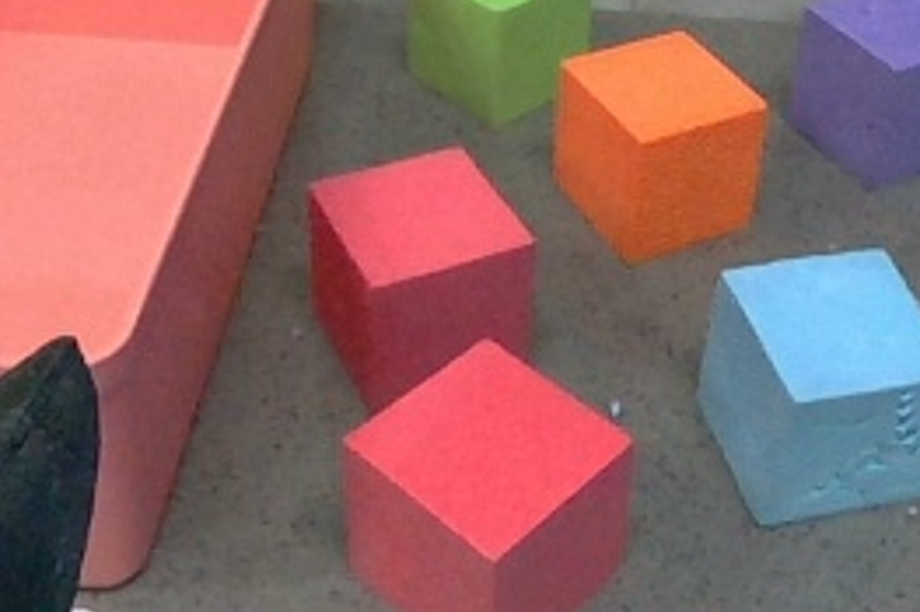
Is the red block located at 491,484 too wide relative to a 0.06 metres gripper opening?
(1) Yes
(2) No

1

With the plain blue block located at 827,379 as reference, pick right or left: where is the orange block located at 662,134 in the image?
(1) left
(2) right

1

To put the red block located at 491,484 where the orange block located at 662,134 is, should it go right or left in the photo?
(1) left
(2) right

2

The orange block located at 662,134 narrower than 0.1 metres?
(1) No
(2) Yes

2

